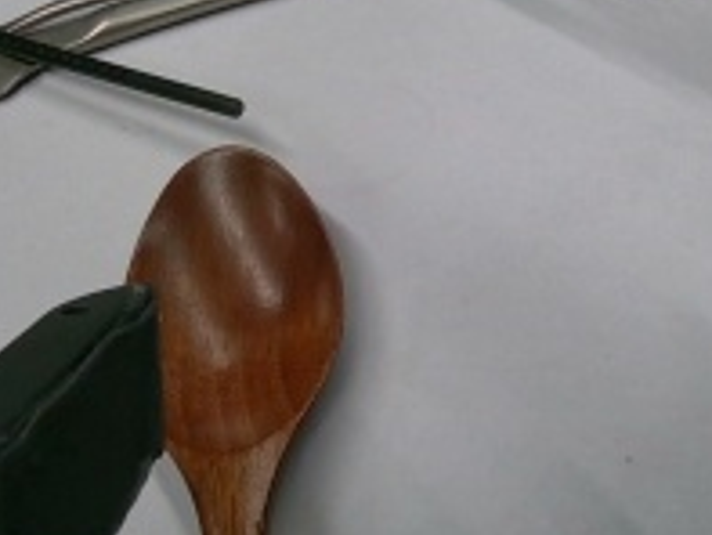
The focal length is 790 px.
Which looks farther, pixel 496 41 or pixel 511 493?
pixel 496 41

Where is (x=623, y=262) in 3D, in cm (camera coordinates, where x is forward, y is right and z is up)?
(15.3, 5.3, 0.1)

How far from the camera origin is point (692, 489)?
0.123 metres

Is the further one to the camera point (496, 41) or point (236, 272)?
point (496, 41)

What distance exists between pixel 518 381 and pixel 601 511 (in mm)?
27

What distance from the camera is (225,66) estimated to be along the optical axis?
0.214m

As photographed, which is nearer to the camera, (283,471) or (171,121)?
(283,471)

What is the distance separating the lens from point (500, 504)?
0.127m

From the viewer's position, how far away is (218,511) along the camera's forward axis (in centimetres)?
12.1

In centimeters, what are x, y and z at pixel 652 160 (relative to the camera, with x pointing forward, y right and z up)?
(17.0, 6.5, 2.4)

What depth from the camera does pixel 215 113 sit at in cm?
20.2

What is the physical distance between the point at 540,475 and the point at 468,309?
36 mm

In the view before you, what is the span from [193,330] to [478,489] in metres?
0.056

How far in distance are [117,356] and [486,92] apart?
0.449ft

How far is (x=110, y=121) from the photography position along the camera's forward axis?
0.676 ft

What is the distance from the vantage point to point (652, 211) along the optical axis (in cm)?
16.1

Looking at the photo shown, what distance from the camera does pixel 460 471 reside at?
0.431ft

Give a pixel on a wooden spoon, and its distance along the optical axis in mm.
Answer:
(240,280), 143 mm
